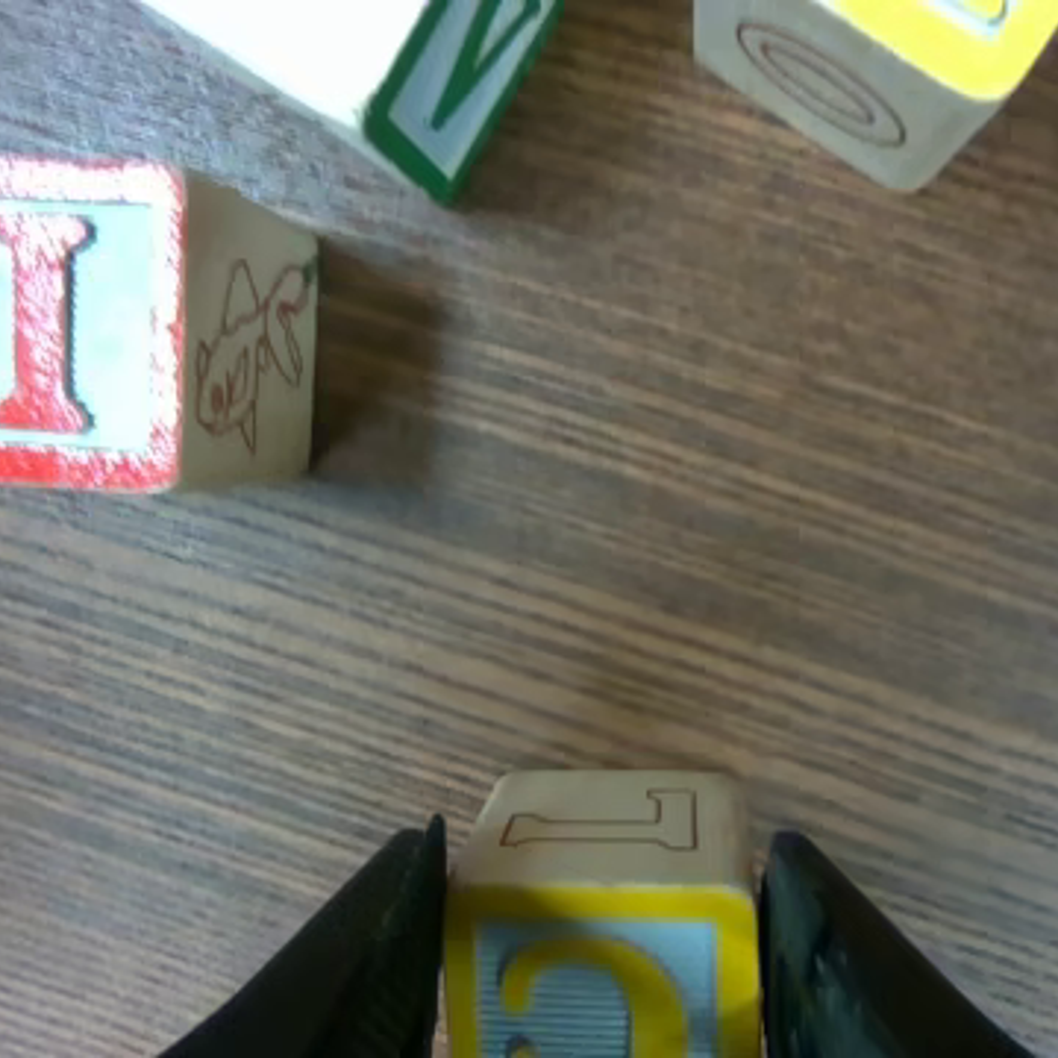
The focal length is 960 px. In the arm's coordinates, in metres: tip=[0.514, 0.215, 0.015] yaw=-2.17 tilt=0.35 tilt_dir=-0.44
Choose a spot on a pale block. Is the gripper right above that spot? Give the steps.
Pale block: at (601, 886)
Spot straight below the gripper: (600, 875)
Error right in the picture: about 0.001 m
Error up in the picture: about 0.003 m
Picture right, in the arm's axes = (cos(yaw), sin(yaw)) = (cos(-2.17), sin(-2.17)) = (-0.564, -0.826)
Picture up, in the arm's axes = (-sin(yaw), cos(yaw)) = (0.826, -0.564)
Move = error right * picture right + error up * picture up = 0.001 * (-0.564, -0.826) + 0.003 * (0.826, -0.564) = (0.002, -0.003) m
New position = tip + move = (0.514, 0.215) + (0.002, -0.003) = (0.516, 0.212) m
Length of the move = sqrt(0.002^2 + (-0.003)^2) = 0.004 m
Lined up (within 0.02 m)? 0.004 < 0.02, so yes
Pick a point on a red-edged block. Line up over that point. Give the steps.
Red-edged block: at (98, 289)
Spot straight below the gripper: (600, 875)
Error right in the picture: about -0.046 m
Error up in the picture: about 0.056 m
Picture right, in the arm's axes = (cos(yaw), sin(yaw)) = (cos(-2.17), sin(-2.17)) = (-0.564, -0.826)
Picture up, in the arm's axes = (-sin(yaw), cos(yaw)) = (0.826, -0.564)
Move = error right * picture right + error up * picture up = -0.046 * (-0.564, -0.826) + 0.056 * (0.826, -0.564) = (0.072, 0.006) m
New position = tip + move = (0.514, 0.215) + (0.072, 0.006) = (0.586, 0.221) m
Length of the move = sqrt(0.072^2 + 0.006^2) = 0.072 m
Lined up already (within 0.02 m)? 0.072 >= 0.02, so no
